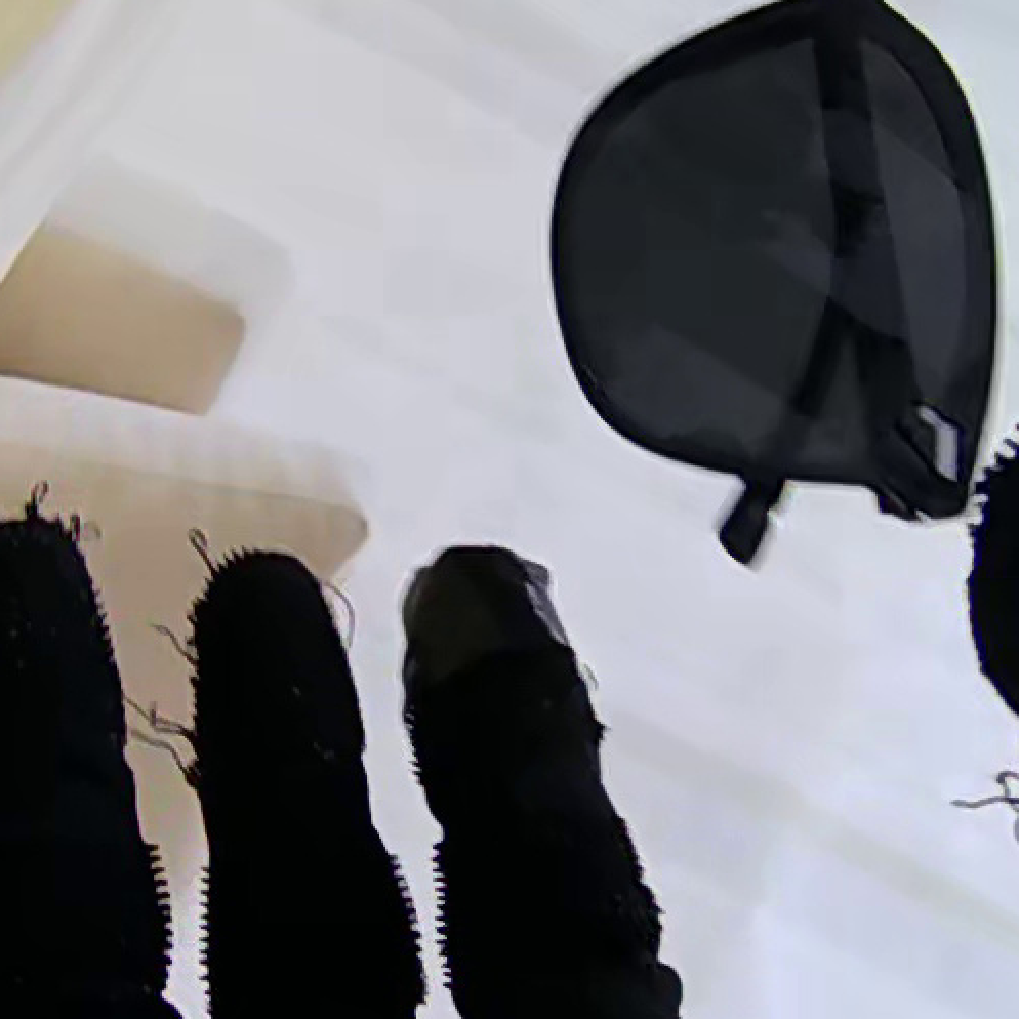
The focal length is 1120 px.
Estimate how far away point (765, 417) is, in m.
0.150
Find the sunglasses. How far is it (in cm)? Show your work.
Position in the image: (784, 269)
Endpoints: (565, 170), (993, 221)
Apparent size = √((993 − 565)² + (221 − 170)²) = 431 px
Real size ≈ 5.5 cm
Depth = focal length × real size ÷ apparent size = 1120 × 5.5 ÷ 431 = 14.3 cm
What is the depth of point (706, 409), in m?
0.150
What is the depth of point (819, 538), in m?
0.616
